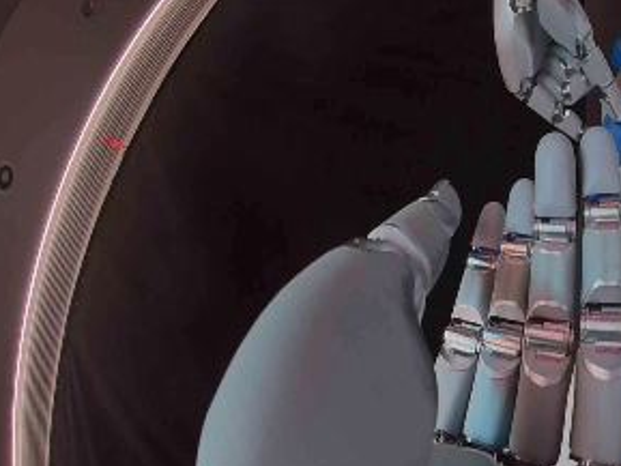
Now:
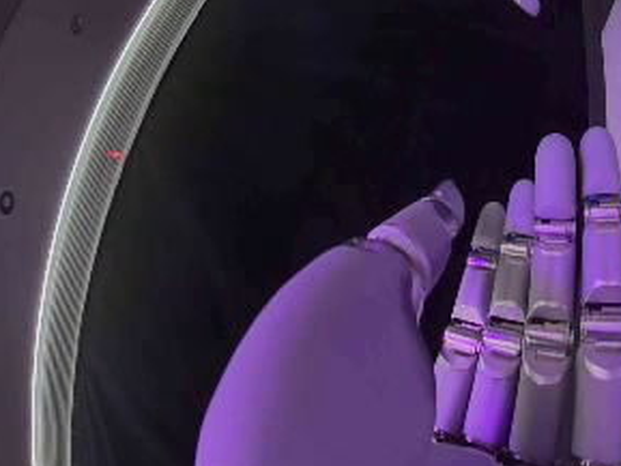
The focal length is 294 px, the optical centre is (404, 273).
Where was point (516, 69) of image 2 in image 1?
[517, 113]
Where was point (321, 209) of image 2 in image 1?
[314, 231]
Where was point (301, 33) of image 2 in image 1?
[309, 48]
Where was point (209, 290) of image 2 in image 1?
[199, 296]
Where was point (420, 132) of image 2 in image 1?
[417, 166]
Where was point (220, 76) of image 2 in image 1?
[225, 80]
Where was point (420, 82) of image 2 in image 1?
[421, 115]
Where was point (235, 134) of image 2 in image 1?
[235, 142]
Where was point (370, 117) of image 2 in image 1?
[370, 144]
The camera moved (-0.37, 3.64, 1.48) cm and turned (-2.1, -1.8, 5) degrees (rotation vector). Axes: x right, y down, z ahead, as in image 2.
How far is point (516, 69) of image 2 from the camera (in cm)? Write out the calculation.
Same point in image 1: (517, 113)
Lens distortion: too large to triangulate
Estimated depth ≈ 68.0 cm
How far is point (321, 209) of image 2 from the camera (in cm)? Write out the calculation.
Same point in image 1: (314, 231)
Lens distortion: too large to triangulate
Estimated depth ≈ 70.6 cm
